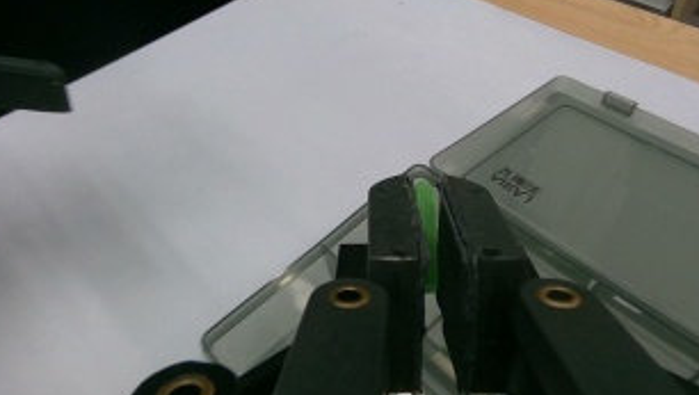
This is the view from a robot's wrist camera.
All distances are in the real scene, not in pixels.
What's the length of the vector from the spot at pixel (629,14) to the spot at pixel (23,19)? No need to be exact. Approximately 79 centimeters
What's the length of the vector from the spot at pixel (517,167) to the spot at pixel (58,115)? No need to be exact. Approximately 34 centimeters
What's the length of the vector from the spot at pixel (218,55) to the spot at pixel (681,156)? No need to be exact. Approximately 34 centimeters
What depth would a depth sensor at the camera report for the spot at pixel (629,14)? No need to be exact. Approximately 40 centimeters
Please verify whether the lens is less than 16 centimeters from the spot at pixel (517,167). No
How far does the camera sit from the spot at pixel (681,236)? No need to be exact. Approximately 24 centimeters
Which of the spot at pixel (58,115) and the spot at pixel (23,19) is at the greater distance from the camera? The spot at pixel (23,19)
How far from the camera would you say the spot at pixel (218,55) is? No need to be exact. Approximately 41 centimeters
